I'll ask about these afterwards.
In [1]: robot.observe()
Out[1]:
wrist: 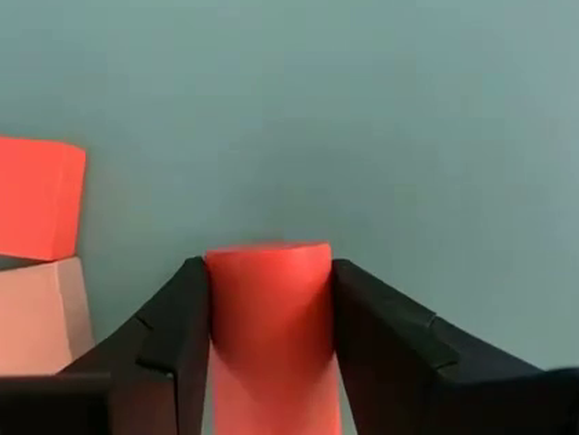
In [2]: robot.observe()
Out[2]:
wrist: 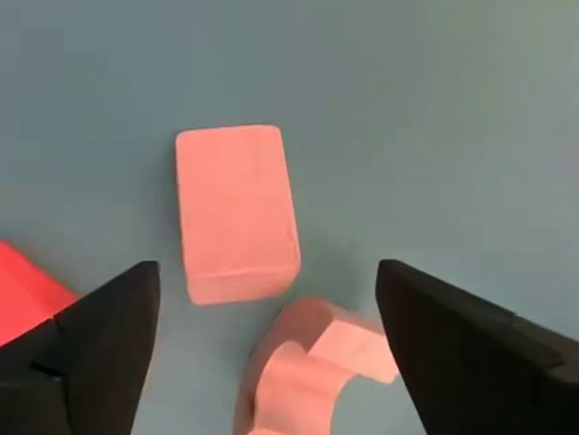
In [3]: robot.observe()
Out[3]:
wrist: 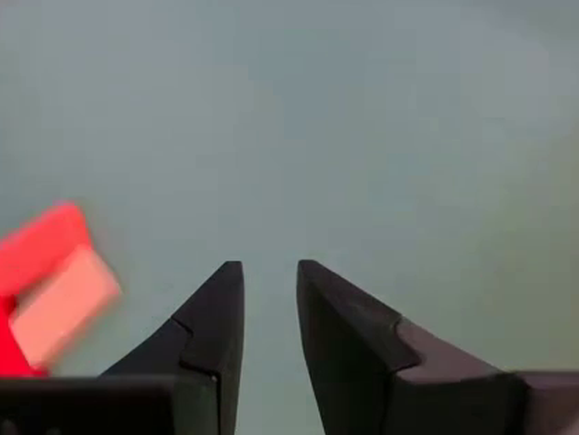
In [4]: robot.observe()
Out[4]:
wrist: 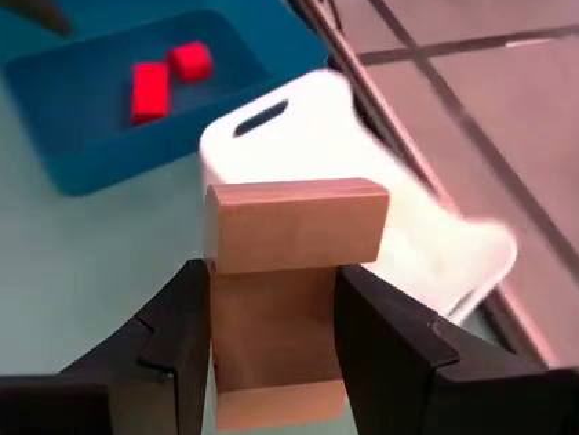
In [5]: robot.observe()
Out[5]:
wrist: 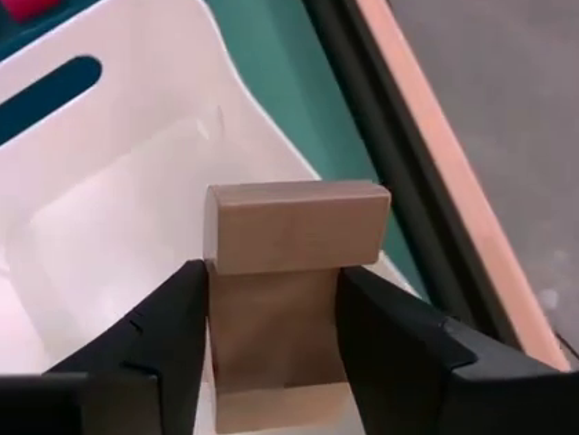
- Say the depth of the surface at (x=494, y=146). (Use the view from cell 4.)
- around 1.744 m
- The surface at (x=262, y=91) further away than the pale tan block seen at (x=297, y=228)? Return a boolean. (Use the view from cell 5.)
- true
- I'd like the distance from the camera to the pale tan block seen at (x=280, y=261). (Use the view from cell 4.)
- around 0.095 m
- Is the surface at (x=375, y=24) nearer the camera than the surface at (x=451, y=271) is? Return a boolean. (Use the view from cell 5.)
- false
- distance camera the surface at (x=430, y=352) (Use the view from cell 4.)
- around 0.068 m
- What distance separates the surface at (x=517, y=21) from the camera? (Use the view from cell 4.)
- around 2.143 m
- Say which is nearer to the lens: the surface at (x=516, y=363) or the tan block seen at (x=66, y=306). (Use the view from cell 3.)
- the surface at (x=516, y=363)
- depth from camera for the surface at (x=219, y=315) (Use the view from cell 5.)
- around 0.099 m
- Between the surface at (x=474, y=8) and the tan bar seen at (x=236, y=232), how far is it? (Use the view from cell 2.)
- around 0.091 m
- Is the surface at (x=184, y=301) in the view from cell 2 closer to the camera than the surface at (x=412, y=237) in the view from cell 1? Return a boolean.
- false
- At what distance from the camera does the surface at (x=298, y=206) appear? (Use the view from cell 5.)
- around 0.089 m
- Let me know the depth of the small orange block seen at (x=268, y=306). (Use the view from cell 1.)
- around 0.091 m
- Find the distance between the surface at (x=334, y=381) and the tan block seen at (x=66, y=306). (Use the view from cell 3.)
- around 0.196 m
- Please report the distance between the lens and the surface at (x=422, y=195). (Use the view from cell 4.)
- around 0.355 m
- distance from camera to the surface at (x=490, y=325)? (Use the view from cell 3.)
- around 0.198 m
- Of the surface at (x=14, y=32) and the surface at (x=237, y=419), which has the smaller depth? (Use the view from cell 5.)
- the surface at (x=237, y=419)
